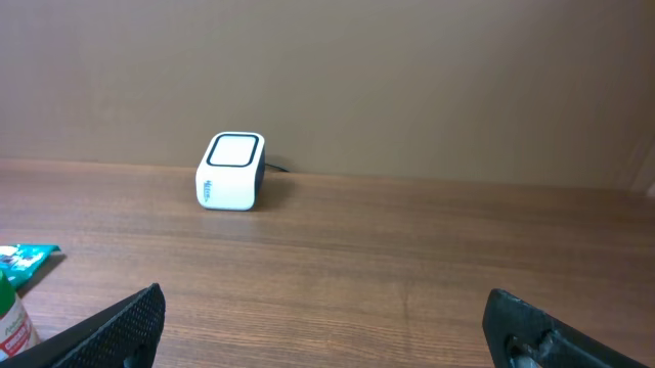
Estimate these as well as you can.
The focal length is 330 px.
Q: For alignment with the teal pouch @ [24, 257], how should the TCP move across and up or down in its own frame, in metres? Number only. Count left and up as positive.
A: [0.339, -0.158]
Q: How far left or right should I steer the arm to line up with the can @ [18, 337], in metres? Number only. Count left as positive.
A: 0.227
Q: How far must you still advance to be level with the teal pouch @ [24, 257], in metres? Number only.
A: 0.227
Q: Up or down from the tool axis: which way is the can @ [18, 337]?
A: down
